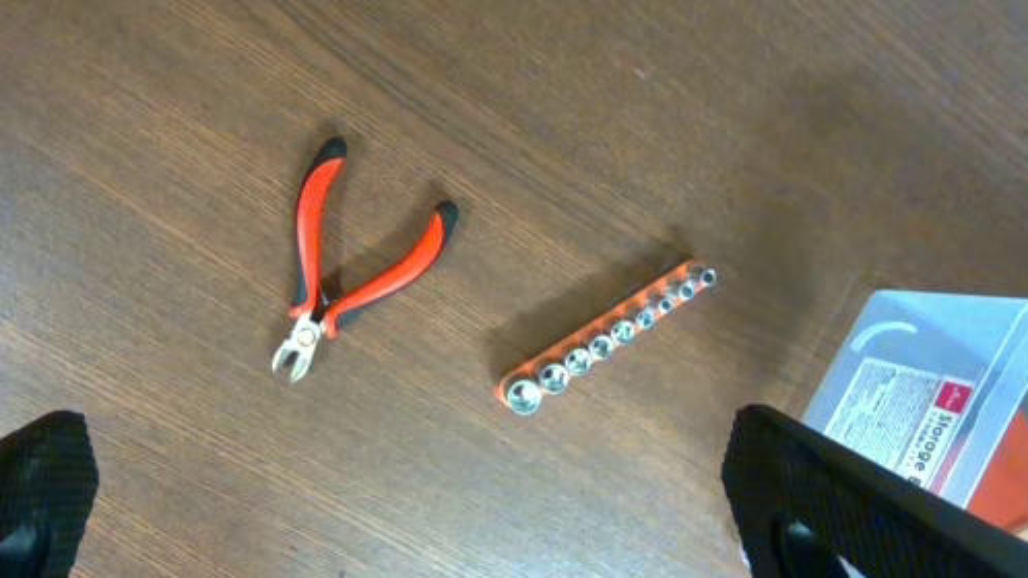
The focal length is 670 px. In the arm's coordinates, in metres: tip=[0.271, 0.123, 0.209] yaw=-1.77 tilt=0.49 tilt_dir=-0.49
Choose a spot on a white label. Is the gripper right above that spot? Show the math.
White label: pixel (901, 405)
Going straight down, the gripper lands at: (342, 286)
Offset right in the picture ≈ 0.248 m
Offset up in the picture ≈ -0.051 m
Picture right, in the arm's axes = (cos(yaw), sin(yaw)) = (cos(-1.77), sin(-1.77)) = (-0.198, -0.980)
Picture up, in the arm's axes = (-sin(yaw), cos(yaw)) = (0.980, -0.198)
Move = offset right * picture right + offset up * picture up = 0.248 * (-0.198, -0.980) + (-0.051) * (0.980, -0.198) = (-0.099, -0.233) m
New position = tip + move = (0.271, 0.123) + (-0.099, -0.233) = (0.172, -0.110) m
Length of the move = sqrt((-0.099)^2 + (-0.233)^2) = 0.253 m
Lined up (within 0.02 m)? 0.253 >= 0.02, so no
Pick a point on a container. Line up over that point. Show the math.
Container: pixel (942, 399)
Going straight down, the gripper lands at: (342, 286)
Offset right in the picture ≈ 0.251 m
Offset up in the picture ≈ -0.043 m
Picture right, in the arm's axes = (cos(yaw), sin(yaw)) = (cos(-1.77), sin(-1.77)) = (-0.198, -0.980)
Picture up, in the arm's axes = (-sin(yaw), cos(yaw)) = (0.980, -0.198)
Move = offset right * picture right + offset up * picture up = 0.251 * (-0.198, -0.980) + (-0.043) * (0.980, -0.198) = (-0.092, -0.237) m
New position = tip + move = (0.271, 0.123) + (-0.092, -0.237) = (0.179, -0.114) m
Length of the move = sqrt((-0.092)^2 + (-0.237)^2) = 0.254 m
Already lined up (within 0.02 m)? 0.254 >= 0.02, so no
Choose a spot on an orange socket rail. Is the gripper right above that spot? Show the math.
Orange socket rail: pixel (690, 269)
Going straight down, the gripper lands at: (342, 286)
Offset right in the picture ≈ 0.173 m
Offset up in the picture ≈ 0.007 m
Picture right, in the arm's axes = (cos(yaw), sin(yaw)) = (cos(-1.77), sin(-1.77)) = (-0.198, -0.980)
Picture up, in the arm's axes = (-sin(yaw), cos(yaw)) = (0.980, -0.198)
Move = offset right * picture right + offset up * picture up = 0.173 * (-0.198, -0.980) + 0.007 * (0.980, -0.198) = (-0.027, -0.171) m
New position = tip + move = (0.271, 0.123) + (-0.027, -0.171) = (0.244, -0.048) m
Length of the move = sqrt((-0.027)^2 + (-0.171)^2) = 0.173 m
Lined up (within 0.02 m)? 0.173 >= 0.02, so no
